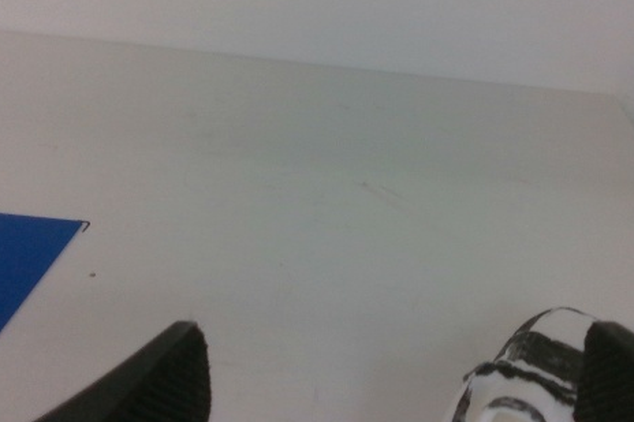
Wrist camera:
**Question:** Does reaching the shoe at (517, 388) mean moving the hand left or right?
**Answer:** Right

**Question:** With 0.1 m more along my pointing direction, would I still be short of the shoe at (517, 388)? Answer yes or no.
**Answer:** No

